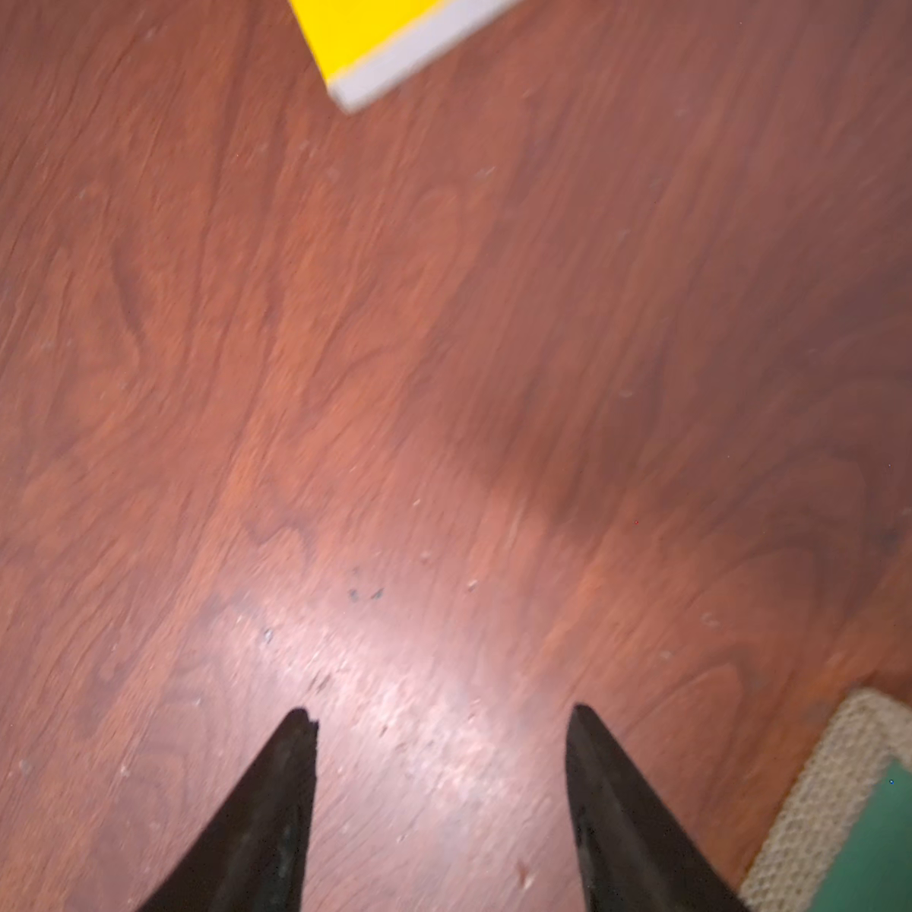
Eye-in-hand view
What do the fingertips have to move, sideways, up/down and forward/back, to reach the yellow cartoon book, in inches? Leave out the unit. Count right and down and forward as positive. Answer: (-1.0, -4.8, 5.0)
